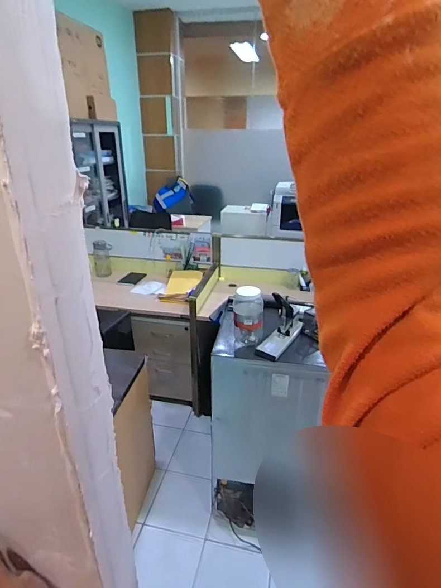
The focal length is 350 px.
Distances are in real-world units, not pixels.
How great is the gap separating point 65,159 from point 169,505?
6.086ft

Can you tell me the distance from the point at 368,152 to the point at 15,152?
0.177 metres

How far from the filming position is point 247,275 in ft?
7.577

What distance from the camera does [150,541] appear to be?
1.494m

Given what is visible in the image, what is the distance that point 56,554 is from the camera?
326 mm

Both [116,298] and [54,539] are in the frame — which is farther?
[116,298]

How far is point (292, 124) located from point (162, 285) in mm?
2068

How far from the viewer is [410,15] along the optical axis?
0.147 meters

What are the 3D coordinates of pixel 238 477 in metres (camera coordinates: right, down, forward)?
(0.074, 0.751, 1.440)

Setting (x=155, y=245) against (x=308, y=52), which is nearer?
(x=308, y=52)

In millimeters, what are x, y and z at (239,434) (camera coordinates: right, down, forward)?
(73, 546, 1372)

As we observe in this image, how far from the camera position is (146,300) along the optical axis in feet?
7.146

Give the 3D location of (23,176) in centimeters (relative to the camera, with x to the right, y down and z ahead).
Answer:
(-10.4, -6.2, 18.7)

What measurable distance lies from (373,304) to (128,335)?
2100mm

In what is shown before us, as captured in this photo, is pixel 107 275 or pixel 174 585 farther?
pixel 107 275

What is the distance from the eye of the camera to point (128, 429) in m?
1.491

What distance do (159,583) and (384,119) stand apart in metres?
1.633

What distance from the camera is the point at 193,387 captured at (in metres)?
2.157

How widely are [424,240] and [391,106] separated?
0.066 meters

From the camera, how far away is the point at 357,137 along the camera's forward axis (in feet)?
0.567

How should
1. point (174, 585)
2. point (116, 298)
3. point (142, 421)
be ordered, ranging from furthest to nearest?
point (116, 298), point (142, 421), point (174, 585)

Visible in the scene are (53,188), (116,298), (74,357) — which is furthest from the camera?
(116,298)

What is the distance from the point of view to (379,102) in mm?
163
